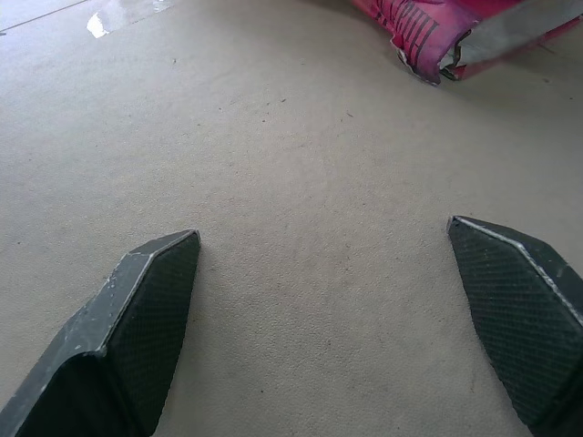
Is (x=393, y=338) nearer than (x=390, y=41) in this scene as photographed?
Yes

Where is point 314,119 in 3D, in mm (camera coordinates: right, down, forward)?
(9, -37, 132)

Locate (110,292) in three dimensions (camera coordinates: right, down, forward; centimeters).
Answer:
(-3.4, 1.4, 6.7)

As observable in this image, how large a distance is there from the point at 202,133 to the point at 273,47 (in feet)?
0.191

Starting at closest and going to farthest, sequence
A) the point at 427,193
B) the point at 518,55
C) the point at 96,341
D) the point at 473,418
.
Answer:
the point at 96,341, the point at 473,418, the point at 427,193, the point at 518,55

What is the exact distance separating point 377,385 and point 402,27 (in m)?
0.139

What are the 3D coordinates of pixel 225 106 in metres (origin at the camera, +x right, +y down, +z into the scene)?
(-0.025, -0.043, 0.136)

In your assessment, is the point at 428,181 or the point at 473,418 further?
the point at 428,181

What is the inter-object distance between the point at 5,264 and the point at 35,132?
0.055 m

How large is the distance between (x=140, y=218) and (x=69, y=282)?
2.5 cm

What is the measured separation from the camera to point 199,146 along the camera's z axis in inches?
4.90

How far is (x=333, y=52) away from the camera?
15.5 centimetres

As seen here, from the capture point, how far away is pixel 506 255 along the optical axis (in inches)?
2.97

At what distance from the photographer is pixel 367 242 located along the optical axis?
104 mm

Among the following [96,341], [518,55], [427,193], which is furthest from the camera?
[518,55]

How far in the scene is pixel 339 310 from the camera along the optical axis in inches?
3.67

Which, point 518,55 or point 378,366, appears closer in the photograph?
point 378,366

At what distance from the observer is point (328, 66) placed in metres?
0.149

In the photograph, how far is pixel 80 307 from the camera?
0.092 metres

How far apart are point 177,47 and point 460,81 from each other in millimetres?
123

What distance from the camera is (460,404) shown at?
0.265 ft

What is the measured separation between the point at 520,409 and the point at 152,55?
17.4cm

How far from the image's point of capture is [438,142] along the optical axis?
0.413ft
